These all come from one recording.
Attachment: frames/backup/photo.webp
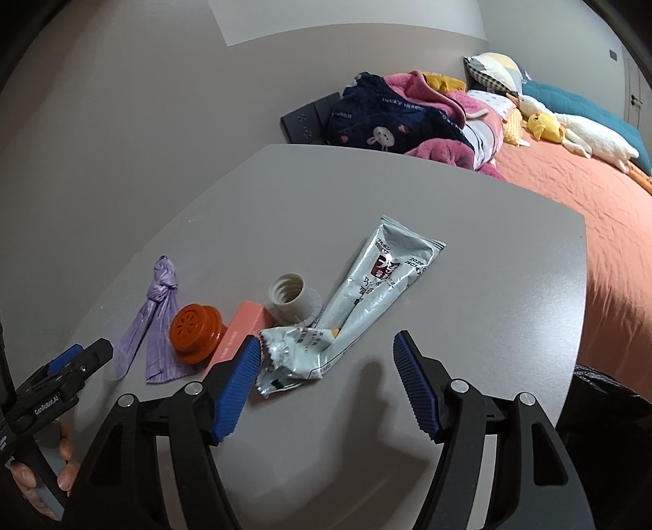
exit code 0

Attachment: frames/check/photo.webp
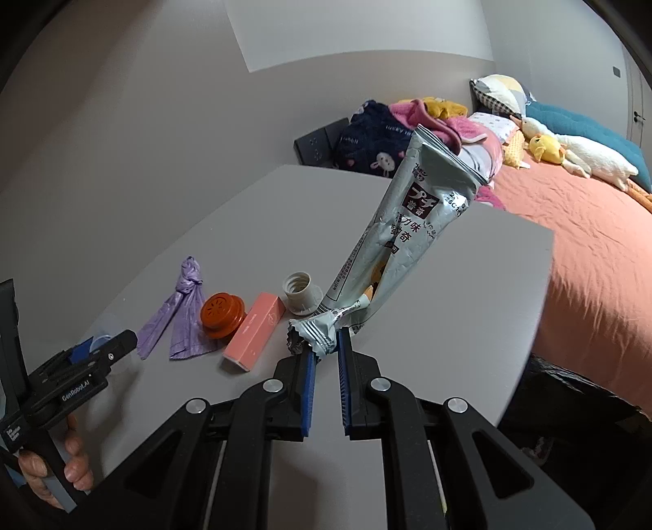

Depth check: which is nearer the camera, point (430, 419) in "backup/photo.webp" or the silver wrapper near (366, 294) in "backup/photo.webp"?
point (430, 419) in "backup/photo.webp"
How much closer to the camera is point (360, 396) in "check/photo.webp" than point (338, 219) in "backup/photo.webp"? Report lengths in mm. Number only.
147
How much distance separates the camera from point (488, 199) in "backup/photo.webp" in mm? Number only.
185
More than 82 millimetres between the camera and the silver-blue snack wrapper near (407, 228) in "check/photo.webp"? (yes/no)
Yes
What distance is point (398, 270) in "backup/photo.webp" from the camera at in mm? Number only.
154
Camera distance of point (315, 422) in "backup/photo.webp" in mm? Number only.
120
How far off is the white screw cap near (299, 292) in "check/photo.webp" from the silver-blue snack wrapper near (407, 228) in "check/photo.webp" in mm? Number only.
120
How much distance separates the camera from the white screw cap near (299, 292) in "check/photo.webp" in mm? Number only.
215
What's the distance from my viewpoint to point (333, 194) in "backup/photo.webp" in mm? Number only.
248
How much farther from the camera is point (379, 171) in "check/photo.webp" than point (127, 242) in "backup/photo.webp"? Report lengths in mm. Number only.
161
